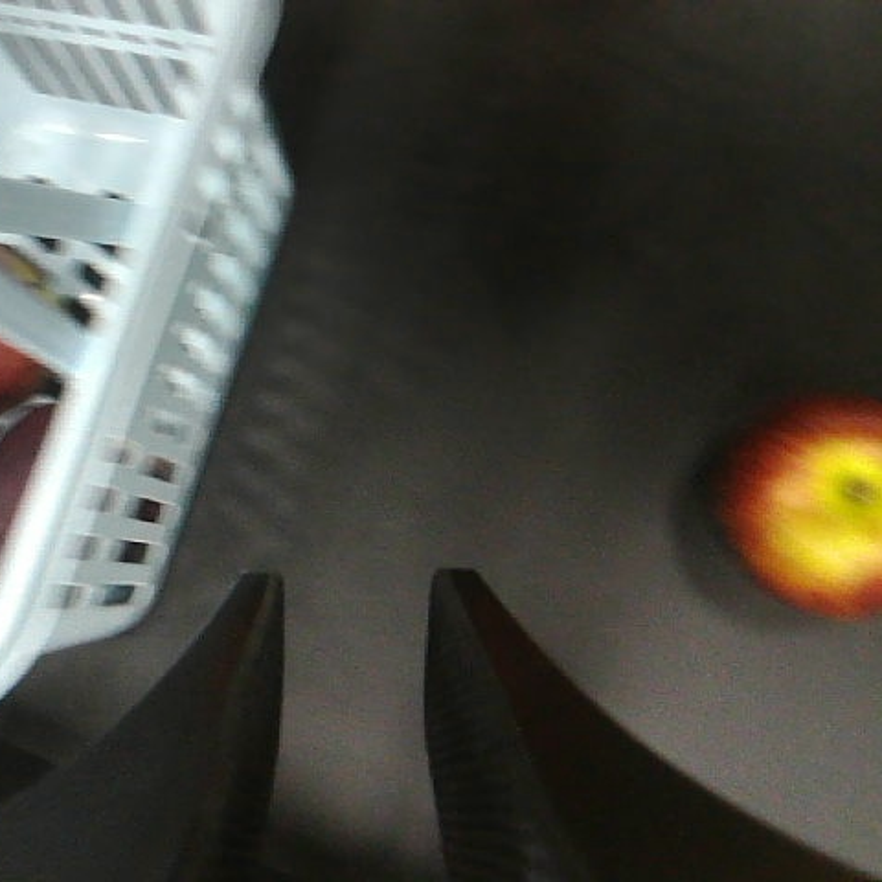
**Question:** left/right + up/down from the tool axis to the basket @ (x=90, y=136)
**Answer:** left: 0.122 m, up: 0.038 m

**Question:** How far away is the dark red apple @ (x=0, y=478) from the hand's fingertips?
**Answer:** 0.254 m

**Question:** Is the gripper going to be short of the basket @ (x=90, y=136) even after moving 0.8 m in the direction it points? Yes or no?
**Answer:** no

